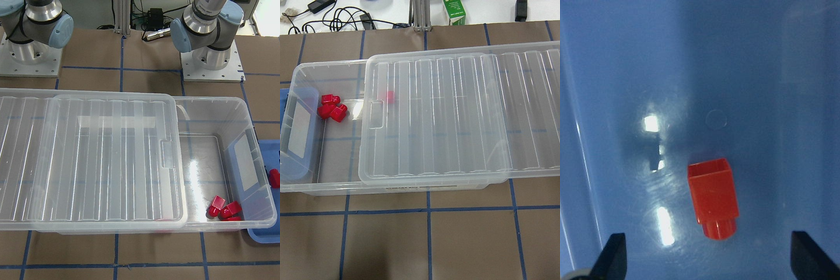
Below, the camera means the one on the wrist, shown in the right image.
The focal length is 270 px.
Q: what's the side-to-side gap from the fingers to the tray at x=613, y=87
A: 6.5 centimetres to the left
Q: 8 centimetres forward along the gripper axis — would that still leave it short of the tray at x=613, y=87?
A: no
